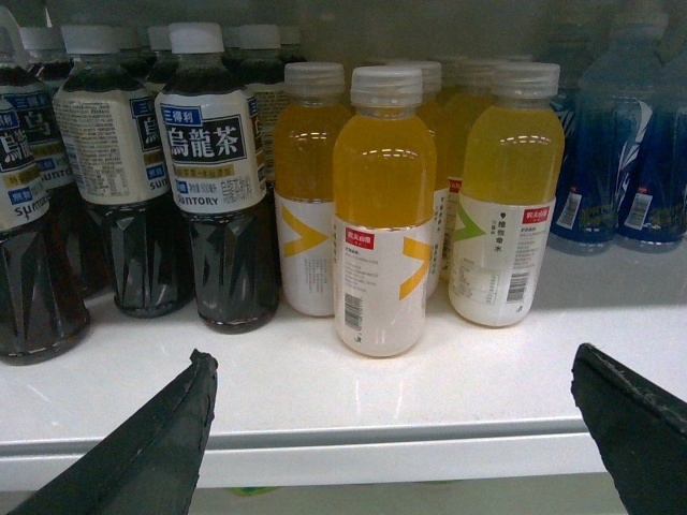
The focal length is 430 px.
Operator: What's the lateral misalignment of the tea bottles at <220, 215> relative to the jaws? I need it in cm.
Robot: Left: 9.6 cm
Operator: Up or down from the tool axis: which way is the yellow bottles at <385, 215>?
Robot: Down
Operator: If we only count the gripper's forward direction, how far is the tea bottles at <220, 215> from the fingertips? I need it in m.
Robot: 0.180 m
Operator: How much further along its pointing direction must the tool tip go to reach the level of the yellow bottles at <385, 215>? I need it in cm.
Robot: 15.4 cm
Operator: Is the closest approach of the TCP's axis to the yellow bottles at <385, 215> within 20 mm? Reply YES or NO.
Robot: NO
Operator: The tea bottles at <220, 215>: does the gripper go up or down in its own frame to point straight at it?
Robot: Down
